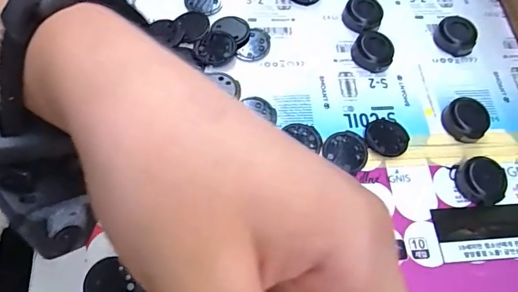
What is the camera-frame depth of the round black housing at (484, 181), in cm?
27.5
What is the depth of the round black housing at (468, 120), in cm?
29.4
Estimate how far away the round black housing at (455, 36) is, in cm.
33.0
